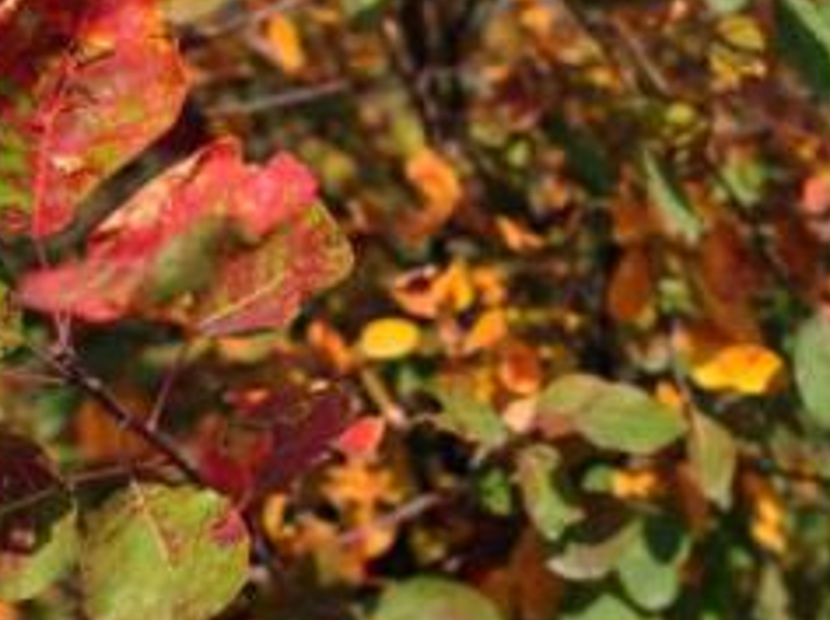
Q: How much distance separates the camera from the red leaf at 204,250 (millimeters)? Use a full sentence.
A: From where the picture was taken, the red leaf at 204,250 is about 292 millimeters away.
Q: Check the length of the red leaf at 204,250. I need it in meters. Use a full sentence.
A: In real life, the red leaf at 204,250 is about 0.056 meters long.
